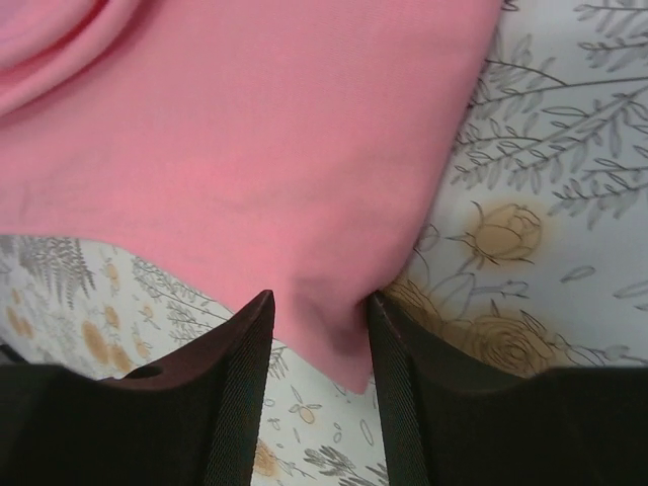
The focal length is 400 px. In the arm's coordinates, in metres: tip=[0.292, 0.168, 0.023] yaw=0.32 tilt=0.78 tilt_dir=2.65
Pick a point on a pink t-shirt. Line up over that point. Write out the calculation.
Pink t-shirt: at (253, 144)
Spot straight below the gripper: (338, 287)
Error right in the image ≈ -0.042 m
Error up in the image ≈ 0.054 m
Image right, in the arm's axes = (cos(yaw), sin(yaw)) = (cos(0.32), sin(0.32)) = (0.949, 0.315)
Image up, in the arm's axes = (-sin(yaw), cos(yaw)) = (-0.315, 0.949)
Move = error right * image right + error up * image up = -0.042 * (0.949, 0.315) + 0.054 * (-0.315, 0.949) = (-0.057, 0.038) m
Goal = tip + move = (0.292, 0.168) + (-0.057, 0.038) = (0.235, 0.206) m
Distance to move = sqrt((-0.057)^2 + 0.038^2) = 0.069 m
Lined up before moving (within 0.02 m)? 0.069 >= 0.02, so no
